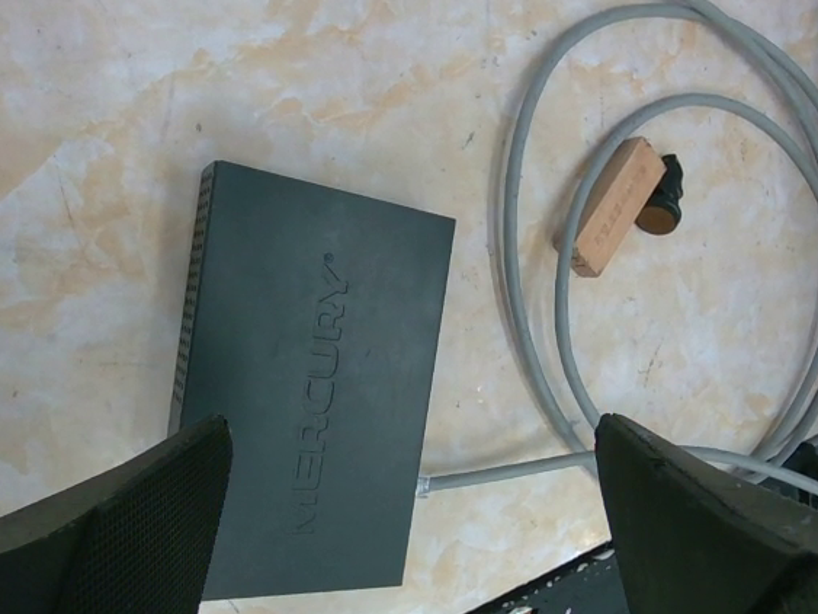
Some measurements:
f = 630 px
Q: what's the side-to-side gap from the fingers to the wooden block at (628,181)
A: Roughly 11 cm to the right for the wooden block at (628,181).
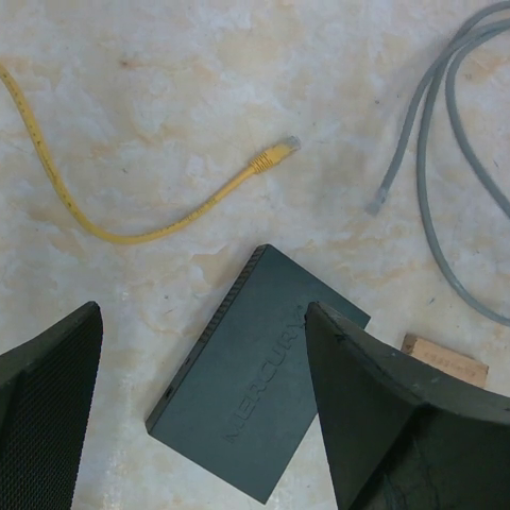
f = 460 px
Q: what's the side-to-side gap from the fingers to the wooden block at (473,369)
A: Roughly 22 cm to the right for the wooden block at (473,369).
